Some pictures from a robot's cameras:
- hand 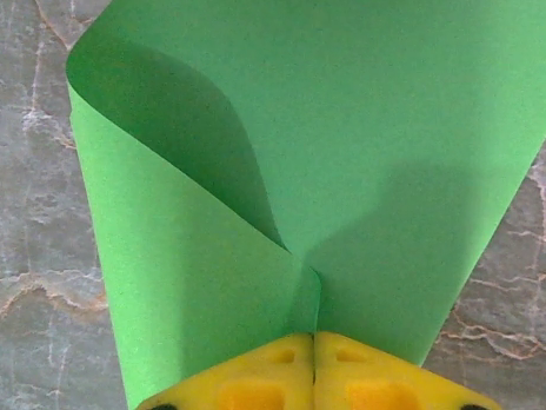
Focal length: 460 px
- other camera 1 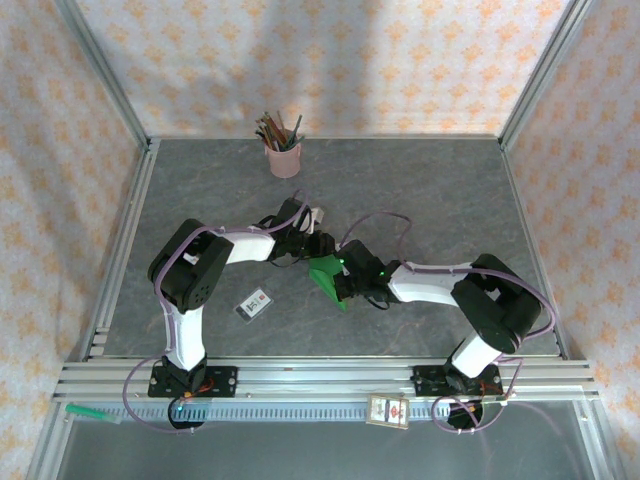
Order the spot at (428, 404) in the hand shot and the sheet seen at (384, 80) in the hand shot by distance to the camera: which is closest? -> the spot at (428, 404) in the hand shot
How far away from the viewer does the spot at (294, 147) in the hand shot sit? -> 9.5cm
